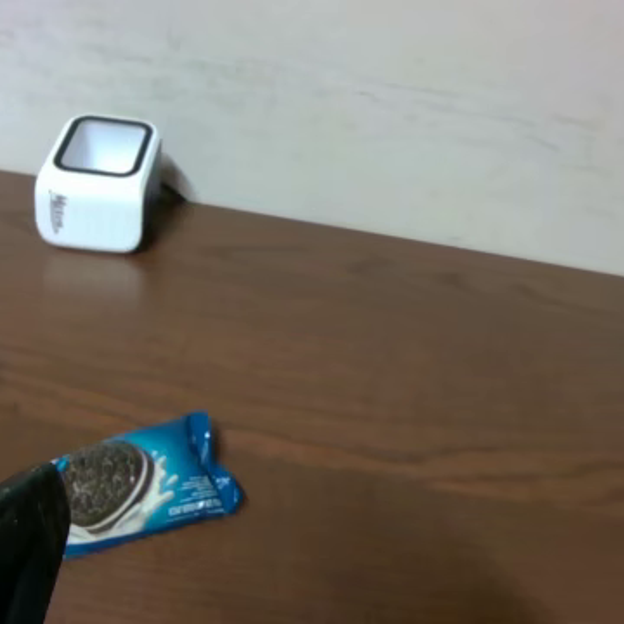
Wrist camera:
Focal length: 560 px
Query: Tell me the sideways offset of the blue packet seen at [148, 484] relative to the end effector. Roughly is fine.
Result: 89mm left to line up with the blue packet seen at [148, 484].
Query: How far does the hand have to reach forward to get level with the blue packet seen at [148, 484]? Roughly is fine.
Result: Looks like 127mm.
